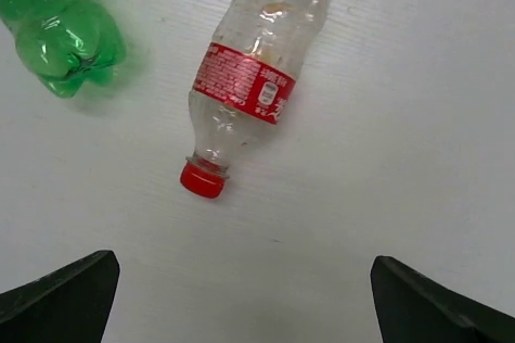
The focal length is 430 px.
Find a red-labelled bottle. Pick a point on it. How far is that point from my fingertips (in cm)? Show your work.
Where the fingertips would meet: pixel (243, 265), depth ≈ 14.9 cm
Red-labelled bottle: pixel (250, 67), depth ≈ 25.0 cm
Forward = object depth - fingertip depth = 25.0 - 14.9 = 10.1 cm
Right of the fingertips ≈ 0.0 cm
Down from the fingertips ≈ -10.5 cm
Distance = √(forward² + right² + down²) = √(10.1² + 0.0² + (-10.5)²) = 14.6 cm
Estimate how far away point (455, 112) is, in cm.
30.9
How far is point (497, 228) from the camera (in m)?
0.328
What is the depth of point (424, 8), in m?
0.295
